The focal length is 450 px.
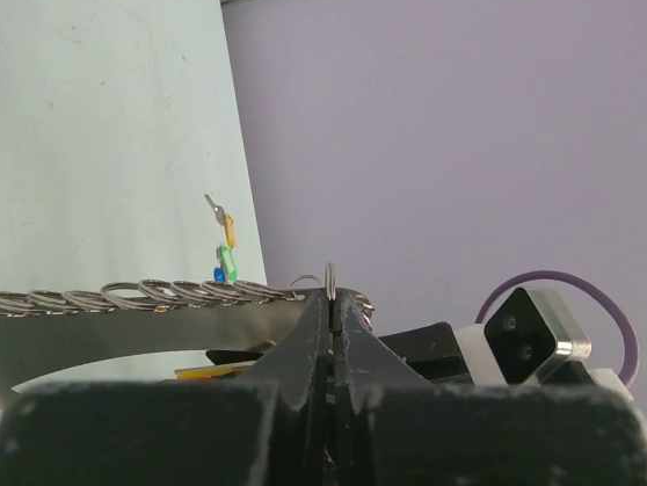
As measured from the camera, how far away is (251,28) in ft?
2.726

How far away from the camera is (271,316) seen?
17.0 centimetres

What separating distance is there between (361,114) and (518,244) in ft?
1.125

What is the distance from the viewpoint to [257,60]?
0.826 m

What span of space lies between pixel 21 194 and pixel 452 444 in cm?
35.8

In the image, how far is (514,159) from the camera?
72.9 centimetres

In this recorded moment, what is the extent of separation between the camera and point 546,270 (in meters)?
0.716

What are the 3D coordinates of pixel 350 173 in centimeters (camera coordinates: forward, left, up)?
(78.6, -4.8, 12.0)

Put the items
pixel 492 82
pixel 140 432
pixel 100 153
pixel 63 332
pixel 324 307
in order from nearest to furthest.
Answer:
pixel 140 432 → pixel 324 307 → pixel 63 332 → pixel 100 153 → pixel 492 82

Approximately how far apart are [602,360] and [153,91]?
743mm

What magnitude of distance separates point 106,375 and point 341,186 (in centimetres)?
51.7

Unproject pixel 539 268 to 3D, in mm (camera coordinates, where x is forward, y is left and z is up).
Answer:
(718, -349, -41)

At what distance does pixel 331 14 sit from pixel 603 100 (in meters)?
0.475

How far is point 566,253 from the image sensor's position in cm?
71.0

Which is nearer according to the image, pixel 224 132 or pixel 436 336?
pixel 436 336

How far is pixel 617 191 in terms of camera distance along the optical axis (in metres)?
0.694

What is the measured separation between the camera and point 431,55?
761 mm

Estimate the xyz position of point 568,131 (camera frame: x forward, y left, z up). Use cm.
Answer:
(71.1, -39.3, 17.8)

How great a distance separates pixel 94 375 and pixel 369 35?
68.3 cm

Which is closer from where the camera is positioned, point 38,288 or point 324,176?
point 38,288

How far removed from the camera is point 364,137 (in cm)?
78.3

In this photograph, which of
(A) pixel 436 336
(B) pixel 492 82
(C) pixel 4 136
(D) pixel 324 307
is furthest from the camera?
(B) pixel 492 82

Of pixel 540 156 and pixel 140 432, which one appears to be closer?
pixel 140 432
